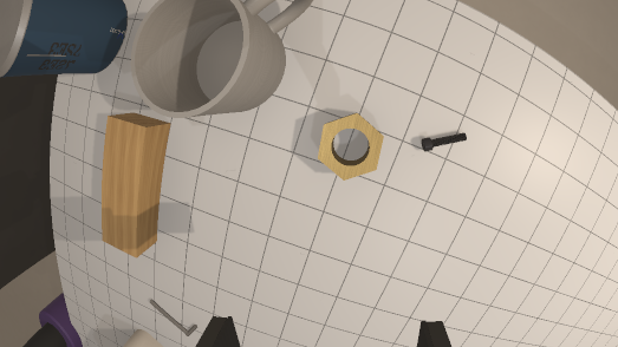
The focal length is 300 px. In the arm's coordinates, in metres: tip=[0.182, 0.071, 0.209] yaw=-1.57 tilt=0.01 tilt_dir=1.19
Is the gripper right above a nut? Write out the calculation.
Nut: pixel (350, 165)
Where the gripper would land: (341, 215)
Error right in the picture ≈ 0.008 m
Error up in the picture ≈ 0.041 m
Picture right, in the arm's axes = (cos(yaw), sin(yaw)) = (cos(-1.57), sin(-1.57)) = (0.001, -1.000)
Picture up, in the arm's axes = (-sin(yaw), cos(yaw)) = (1.000, 0.001)
Move = error right × picture right + error up × picture up = 0.008 × (0.001, -1.000) + 0.041 × (1.000, 0.001) = (0.041, -0.008) m
Target = tip + move = (0.182, 0.071) + (0.041, -0.008) = (0.223, 0.063) m
Distance to move = √(0.041² + (-0.008)²) = 0.042 m
Lined up (within 0.02 m)? 0.042 ≥ 0.02, so no
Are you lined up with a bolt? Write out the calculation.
Bolt: pixel (442, 141)
Where the gripper would land: (341, 215)
Error right in the picture ≈ 0.071 m
Error up in the picture ≈ 0.057 m
Picture right, in the arm's axes = (cos(yaw), sin(yaw)) = (cos(-1.57), sin(-1.57)) = (0.001, -1.000)
Picture up, in the arm's axes = (-sin(yaw), cos(yaw)) = (1.000, 0.001)
Move = error right × picture right + error up × picture up = 0.071 × (0.001, -1.000) + 0.057 × (1.000, 0.001) = (0.057, -0.071) m
Target = tip + move = (0.182, 0.071) + (0.057, -0.071) = (0.239, 0.000) m
Distance to move = √(0.057² + (-0.071)²) = 0.091 m
Lined up (within 0.02 m)? 0.091 ≥ 0.02, so no
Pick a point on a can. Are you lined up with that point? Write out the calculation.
Can: pixel (73, 43)
Where the gripper would land: (341, 215)
Error right in the picture ≈ -0.182 m
Error up in the picture ≈ 0.149 m
Picture right, in the arm's axes = (cos(yaw), sin(yaw)) = (cos(-1.57), sin(-1.57)) = (0.001, -1.000)
Picture up, in the arm's axes = (-sin(yaw), cos(yaw)) = (1.000, 0.001)
Move = error right × picture right + error up × picture up = -0.182 × (0.001, -1.000) + 0.149 × (1.000, 0.001) = (0.149, 0.182) m
Target = tip + move = (0.182, 0.071) + (0.149, 0.182) = (0.331, 0.253) m
Distance to move = √(0.149² + 0.182²) = 0.235 m
Lined up (within 0.02 m)? 0.235 ≥ 0.02, so no
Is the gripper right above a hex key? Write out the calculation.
Hex key: pixel (173, 320)
Where the gripper would land: (341, 215)
Error right in the picture ≈ -0.179 m
Error up in the picture ≈ -0.116 m
Picture right, in the arm's axes = (cos(yaw), sin(yaw)) = (cos(-1.57), sin(-1.57)) = (0.001, -1.000)
Picture up, in the arm's axes = (-sin(yaw), cos(yaw)) = (1.000, 0.001)
Move = error right × picture right + error up × picture up = -0.179 × (0.001, -1.000) + (-0.116) × (1.000, 0.001) = (-0.116, 0.179) m
Target = tip + move = (0.182, 0.071) + (-0.116, 0.179) = (0.066, 0.250) m
Distance to move = √((-0.116)² + 0.179²) = 0.213 m
Lined up (within 0.02 m)? 0.213 ≥ 0.02, so no
